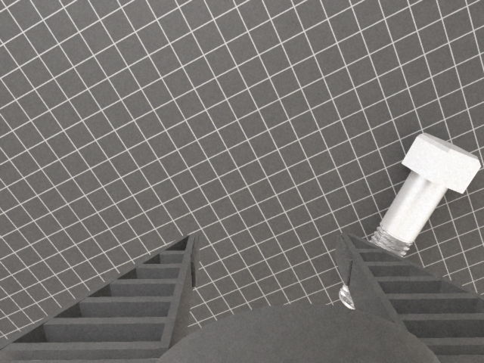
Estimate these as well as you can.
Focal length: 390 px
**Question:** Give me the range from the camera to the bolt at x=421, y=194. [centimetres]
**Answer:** 19.7 cm

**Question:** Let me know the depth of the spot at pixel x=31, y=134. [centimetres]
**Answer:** 21.1 cm

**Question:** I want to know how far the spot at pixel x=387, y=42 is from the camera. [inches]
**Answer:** 7.6 in

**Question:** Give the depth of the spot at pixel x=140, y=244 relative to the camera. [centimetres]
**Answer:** 23.7 cm

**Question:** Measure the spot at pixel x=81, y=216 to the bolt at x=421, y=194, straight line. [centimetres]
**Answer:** 18.6 cm

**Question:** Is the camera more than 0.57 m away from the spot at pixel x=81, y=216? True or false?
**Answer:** false

